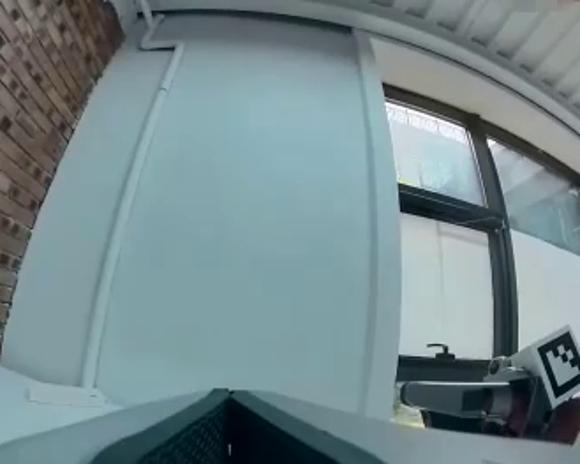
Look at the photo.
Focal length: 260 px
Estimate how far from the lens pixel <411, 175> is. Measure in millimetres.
roughly 1504 mm
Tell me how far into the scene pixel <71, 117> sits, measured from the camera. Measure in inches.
roughly 34 in
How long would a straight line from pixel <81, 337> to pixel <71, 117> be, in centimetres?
roughly 92 cm
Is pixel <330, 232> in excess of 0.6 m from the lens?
yes
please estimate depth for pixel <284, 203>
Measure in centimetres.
roughly 94 cm
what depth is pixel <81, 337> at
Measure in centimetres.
roughly 64 cm
